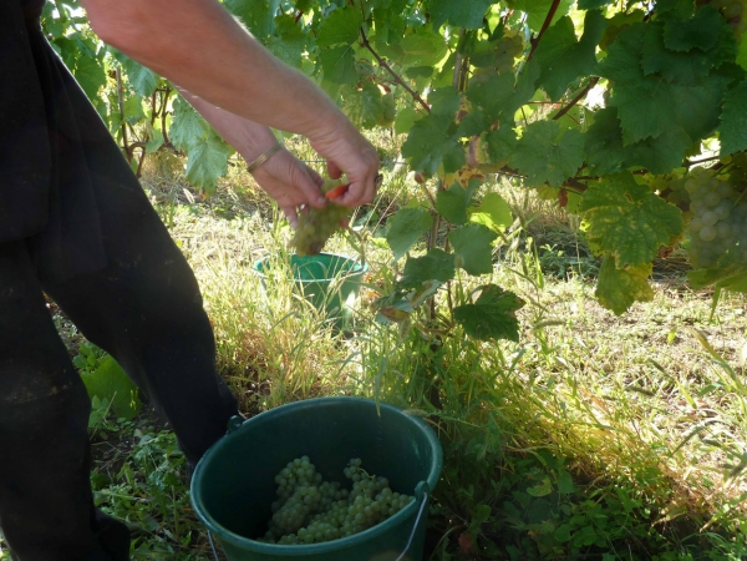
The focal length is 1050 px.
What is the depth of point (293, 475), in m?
1.66
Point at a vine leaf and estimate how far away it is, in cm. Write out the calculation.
Pixel: (657, 94)
Edges: (604, 61), (715, 127)
Apparent span = √((715 - 604)² + (127 - 61)²) = 129 px
Real span ≈ 14.1 cm
Distance from the camera = focal length · real span / apparent span = 1050 · 14.1 / 129 = 114.8 cm
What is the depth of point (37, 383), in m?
1.38
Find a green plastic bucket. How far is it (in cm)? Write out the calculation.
Pixel: (323, 282)
Edges: (262, 258), (356, 296)
Apparent span = √((356 - 262)² + (296 - 258)²) = 101 px
Real span ≈ 23.7 cm
Distance from the camera = focal length · real span / apparent span = 1050 · 23.7 / 101 = 246.4 cm
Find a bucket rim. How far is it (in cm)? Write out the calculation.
Pixel: (326, 544)
Edges: (199, 519), (441, 454)
Apparent span = √((441 - 199)² + (519 - 454)²) = 251 px
Real span ≈ 32.7 cm
Distance from the camera = focal length · real span / apparent span = 1050 · 32.7 / 251 = 136.8 cm
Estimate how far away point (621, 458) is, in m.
1.60
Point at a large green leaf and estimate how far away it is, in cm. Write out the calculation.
Pixel: (628, 220)
Edges: (584, 196), (667, 242)
Apparent span = √((667 - 584)² + (242 - 196)²) = 95 px
Real span ≈ 11.2 cm
Distance from the camera = focal length · real span / apparent span = 1050 · 11.2 / 95 = 123.8 cm
